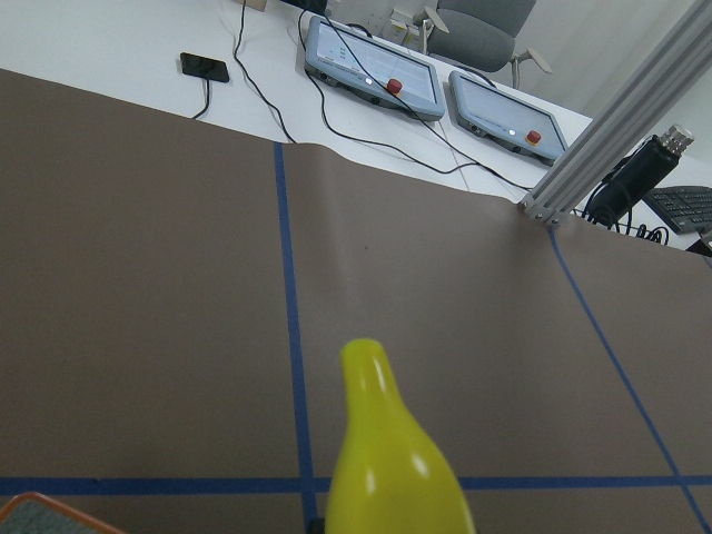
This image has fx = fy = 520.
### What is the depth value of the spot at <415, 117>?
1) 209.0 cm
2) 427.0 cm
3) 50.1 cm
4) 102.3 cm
4)

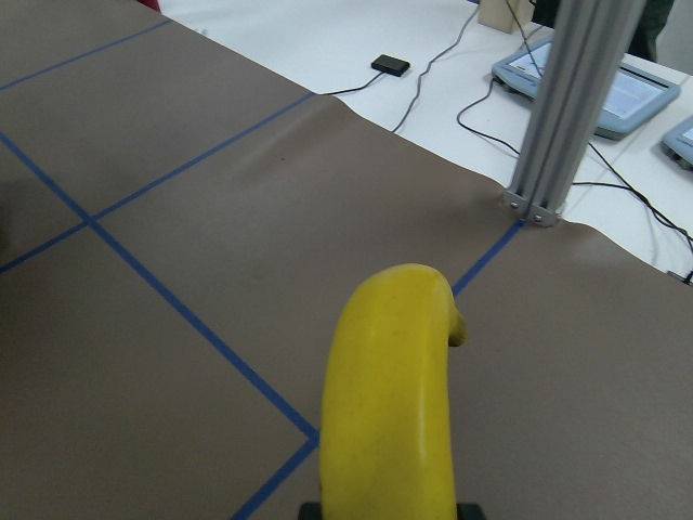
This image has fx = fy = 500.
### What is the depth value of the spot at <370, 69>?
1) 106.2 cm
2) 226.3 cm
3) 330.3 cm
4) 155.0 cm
1)

